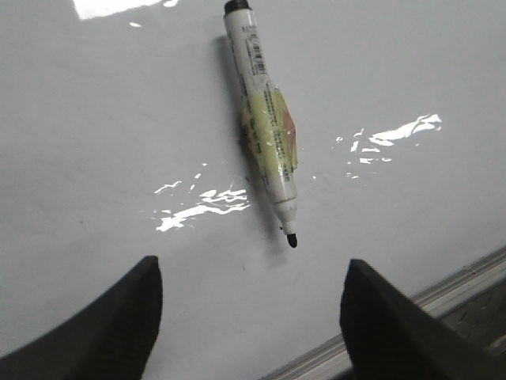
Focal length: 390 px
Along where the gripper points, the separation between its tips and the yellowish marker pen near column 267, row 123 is 9.5 centimetres.
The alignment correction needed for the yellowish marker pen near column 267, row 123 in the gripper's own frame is 0.9 centimetres to the right and 2.7 centimetres up.
